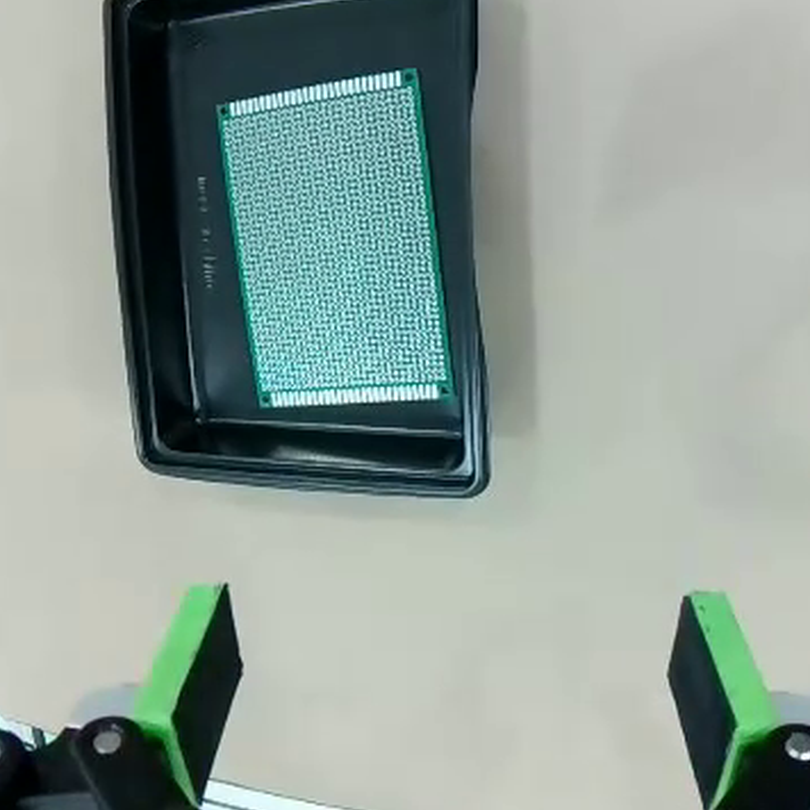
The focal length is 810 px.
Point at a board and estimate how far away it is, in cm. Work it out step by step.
Position in the image: (333, 240)
Endpoints: (316, 85), (355, 401)
Apparent size = √((355 − 316)² + (401 − 85)²) = 318 px
Real size ≈ 12.0 cm
Depth = focal length × real size ÷ apparent size = 810 × 12.0 ÷ 318 = 30.6 cm
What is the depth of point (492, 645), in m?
0.326
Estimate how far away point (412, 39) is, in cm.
27.0
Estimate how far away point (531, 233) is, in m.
0.279
